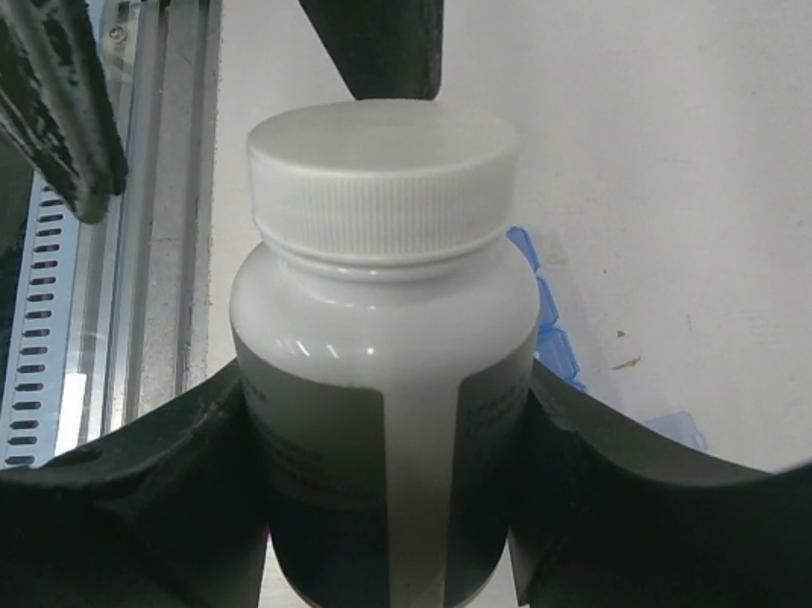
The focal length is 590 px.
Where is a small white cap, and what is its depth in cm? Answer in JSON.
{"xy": [371, 182], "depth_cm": 7.2}
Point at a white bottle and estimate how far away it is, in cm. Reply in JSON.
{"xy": [384, 304], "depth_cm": 8.1}
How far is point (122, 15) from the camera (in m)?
0.419
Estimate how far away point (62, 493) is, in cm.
5.3
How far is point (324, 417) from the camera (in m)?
0.087
